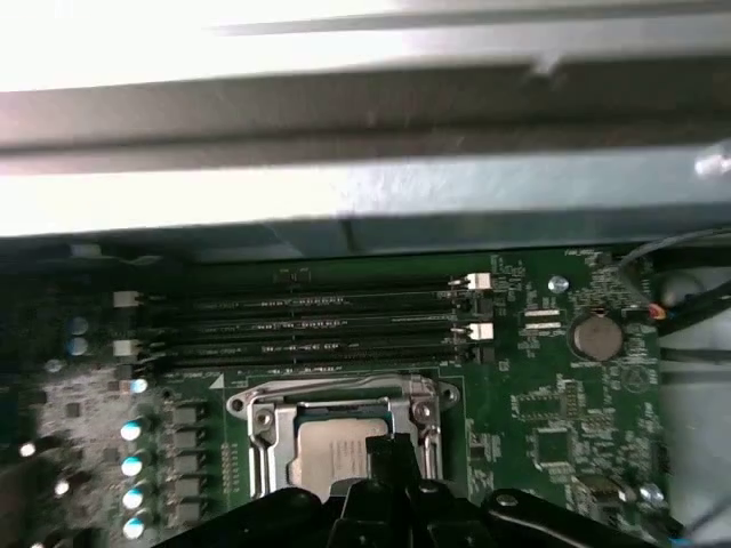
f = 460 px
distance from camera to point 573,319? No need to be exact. 0.20 m, roughly.
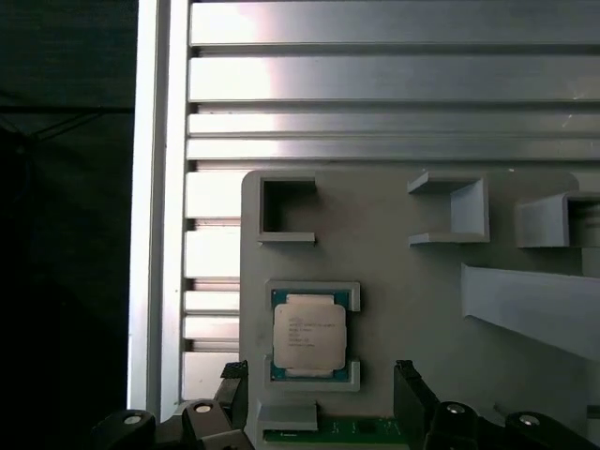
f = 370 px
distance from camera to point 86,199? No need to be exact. 1.12 m, roughly.
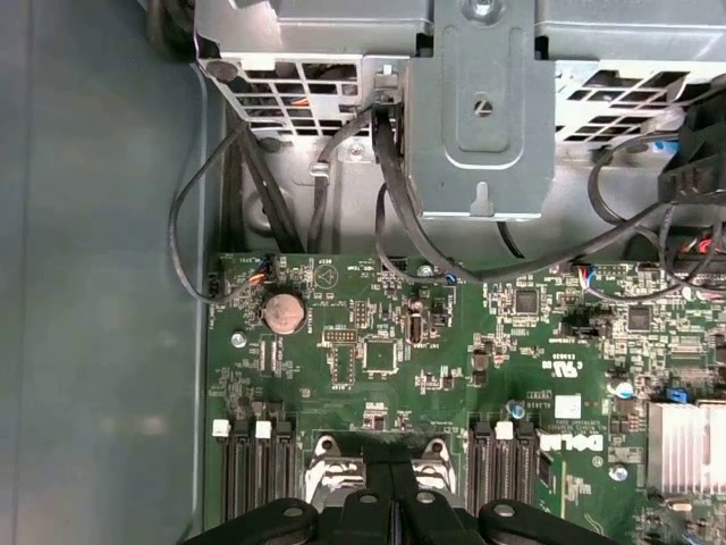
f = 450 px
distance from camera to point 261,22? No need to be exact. 0.15 m, roughly.
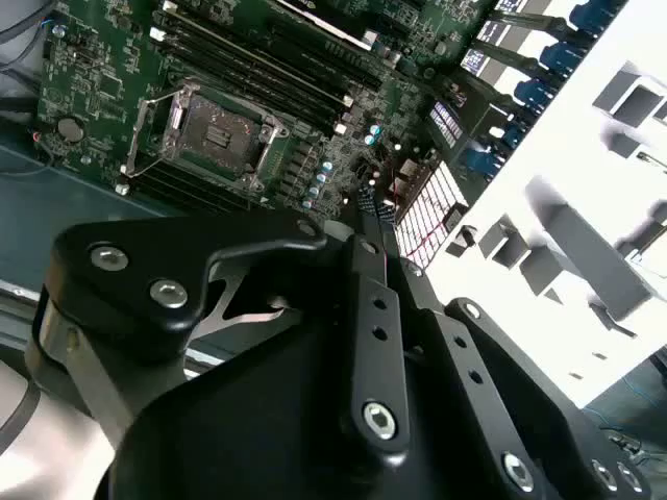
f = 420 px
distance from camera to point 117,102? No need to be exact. 0.33 m, roughly.
